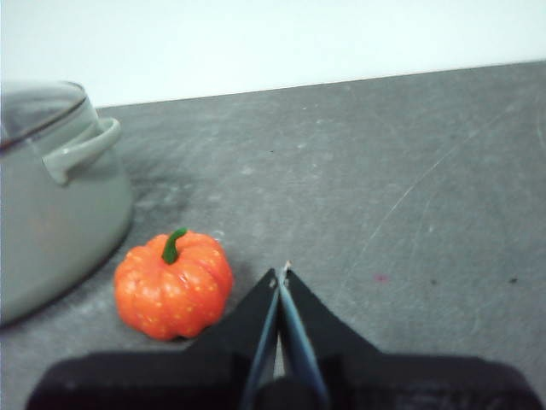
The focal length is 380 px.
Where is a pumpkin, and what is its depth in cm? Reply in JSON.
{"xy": [173, 286], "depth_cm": 25.3}
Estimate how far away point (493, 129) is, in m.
0.463
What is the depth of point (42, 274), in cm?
29.4
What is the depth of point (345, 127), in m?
0.543
